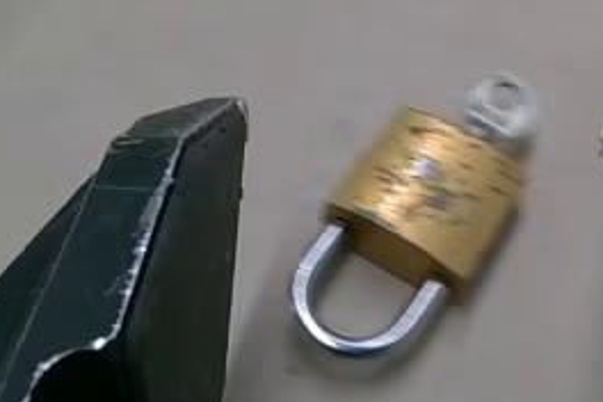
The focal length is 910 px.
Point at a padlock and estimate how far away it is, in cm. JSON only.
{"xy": [425, 206], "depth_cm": 13.5}
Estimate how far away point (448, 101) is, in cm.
16.2
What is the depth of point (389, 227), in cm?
13.2
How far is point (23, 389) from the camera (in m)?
0.060
